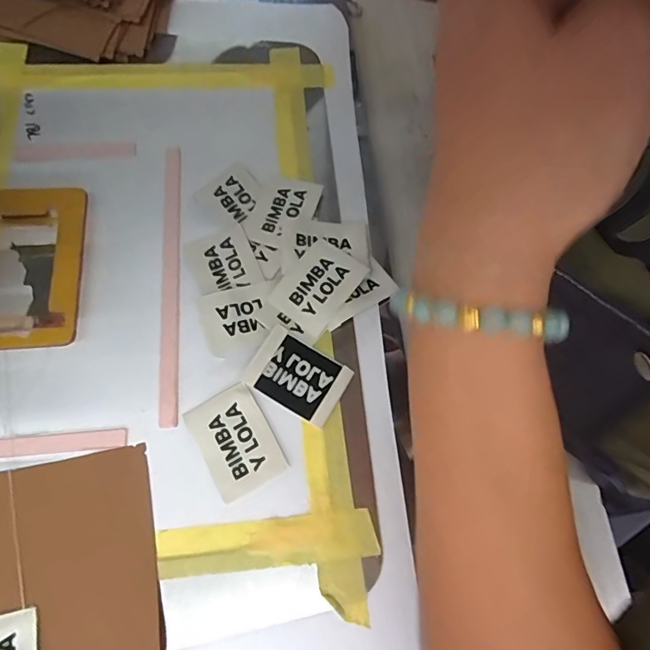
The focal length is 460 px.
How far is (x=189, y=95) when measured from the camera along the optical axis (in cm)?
35.7

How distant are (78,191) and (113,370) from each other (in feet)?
0.39

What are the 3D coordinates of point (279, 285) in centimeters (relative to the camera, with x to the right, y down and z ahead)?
(-2.9, -2.5, 29.5)

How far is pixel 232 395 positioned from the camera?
27.6 cm

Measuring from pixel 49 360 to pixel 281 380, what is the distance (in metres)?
0.14

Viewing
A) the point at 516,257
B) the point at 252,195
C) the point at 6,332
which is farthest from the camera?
the point at 252,195

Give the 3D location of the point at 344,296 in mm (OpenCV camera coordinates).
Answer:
(12, -18, 293)

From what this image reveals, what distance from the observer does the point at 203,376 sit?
279 mm

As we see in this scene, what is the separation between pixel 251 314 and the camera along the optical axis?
11.51 inches

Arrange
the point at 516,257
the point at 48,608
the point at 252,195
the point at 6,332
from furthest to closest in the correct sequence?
the point at 252,195 → the point at 6,332 → the point at 48,608 → the point at 516,257

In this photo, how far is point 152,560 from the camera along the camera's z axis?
9.64 inches

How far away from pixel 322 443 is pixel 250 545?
0.07 metres

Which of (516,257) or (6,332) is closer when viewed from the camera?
(516,257)

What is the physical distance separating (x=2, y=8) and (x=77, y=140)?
0.13 m

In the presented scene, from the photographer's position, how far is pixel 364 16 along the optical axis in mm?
424

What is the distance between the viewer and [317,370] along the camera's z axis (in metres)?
0.28

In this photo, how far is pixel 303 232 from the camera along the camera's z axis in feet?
1.01

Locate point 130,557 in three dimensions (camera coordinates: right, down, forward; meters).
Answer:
(-0.103, 0.123, 0.245)

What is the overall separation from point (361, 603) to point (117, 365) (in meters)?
0.19

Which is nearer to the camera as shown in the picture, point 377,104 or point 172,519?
point 172,519

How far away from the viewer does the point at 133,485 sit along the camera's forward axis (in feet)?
0.84

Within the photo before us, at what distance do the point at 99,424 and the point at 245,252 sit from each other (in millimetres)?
138

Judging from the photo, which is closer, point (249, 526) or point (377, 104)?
point (249, 526)
